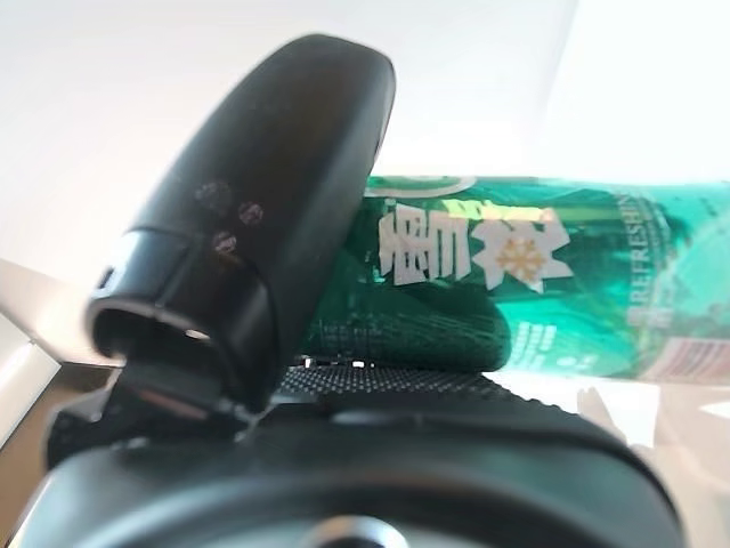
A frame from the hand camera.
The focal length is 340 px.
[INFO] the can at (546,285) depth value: 3 in
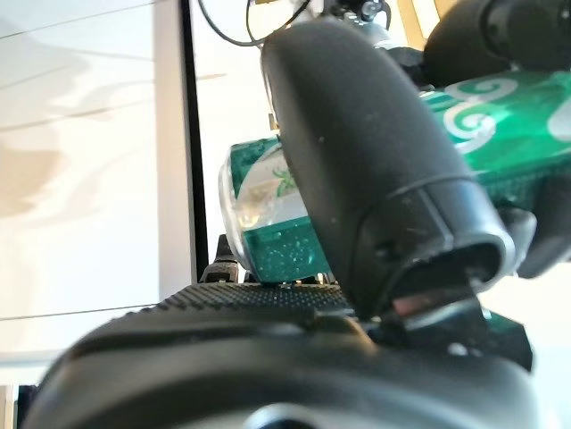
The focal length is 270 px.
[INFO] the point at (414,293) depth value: 2 in
